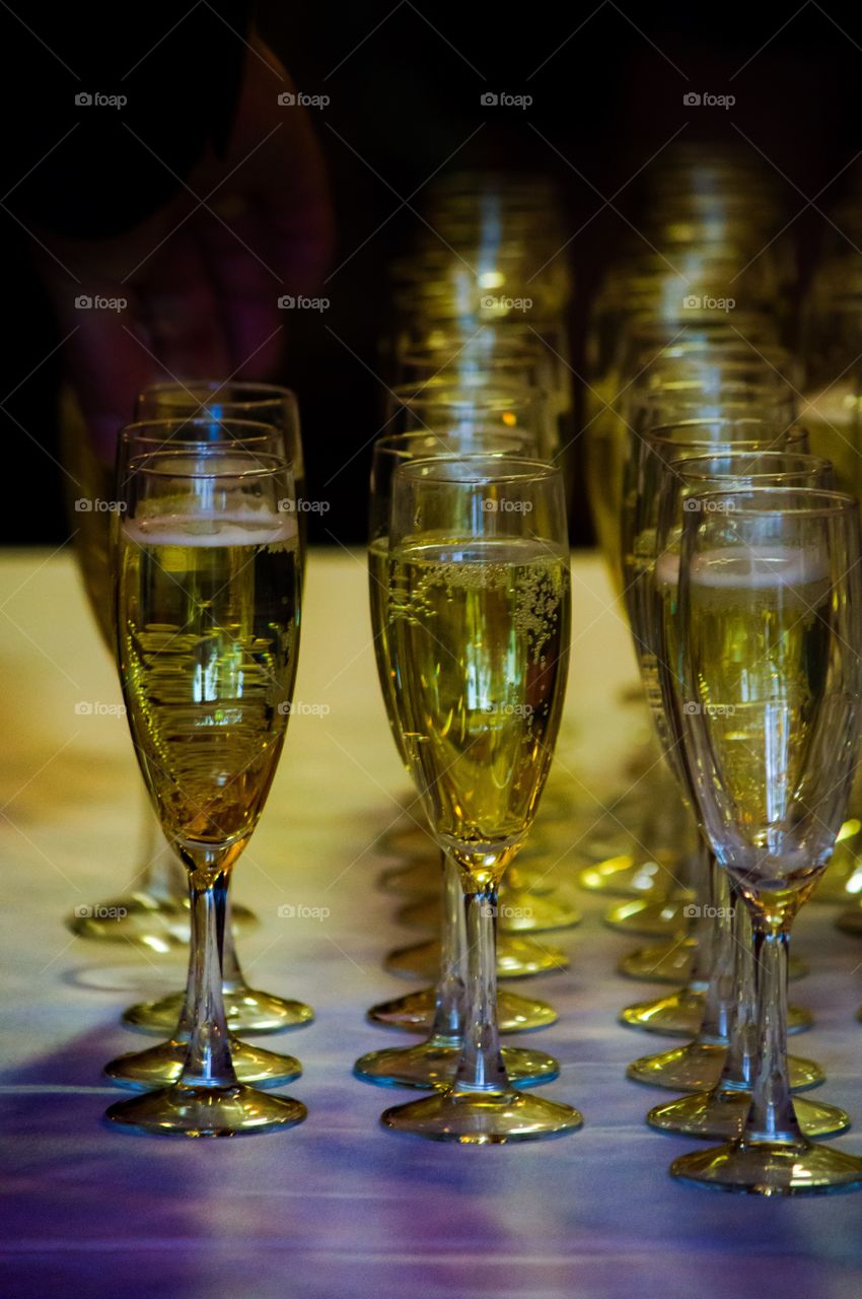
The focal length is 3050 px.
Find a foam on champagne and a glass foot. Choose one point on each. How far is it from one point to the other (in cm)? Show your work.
Foam on champagne: pixel (212, 529), depth ≈ 86.8 cm
Glass foot: pixel (444, 1067), depth ≈ 92.5 cm
Difference across the image ≈ 17.4 cm
Depth difference = 92.5 - 86.8 = 5.7 cm
Distance = √(difference across the image² + depth difference²) = √(17.4² + 5.7²) = 18.3 cm
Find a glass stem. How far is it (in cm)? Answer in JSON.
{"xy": [772, 1042], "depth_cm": 82.9}
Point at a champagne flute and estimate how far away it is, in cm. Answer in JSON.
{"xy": [205, 719], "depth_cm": 87.1}
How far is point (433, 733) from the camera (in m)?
0.88
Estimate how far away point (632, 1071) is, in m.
0.91
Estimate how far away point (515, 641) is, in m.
0.86
